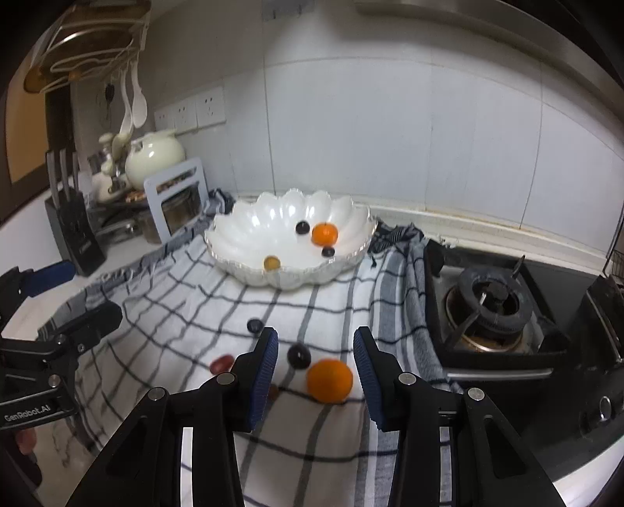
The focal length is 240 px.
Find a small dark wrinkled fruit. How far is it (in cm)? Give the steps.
Position in the image: (300, 358)
Opposite edges: (287, 356), (311, 356)
Apparent span = 311 - 287 = 24 px
Actual span ~ 2.5 cm
Depth = focal length * actual span / apparent span = 240 * 2.5 / 24 = 25.0 cm
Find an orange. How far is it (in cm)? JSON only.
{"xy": [330, 377], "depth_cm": 20.3}
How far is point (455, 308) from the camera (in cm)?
27.4
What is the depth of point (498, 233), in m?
0.420
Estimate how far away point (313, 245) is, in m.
0.431
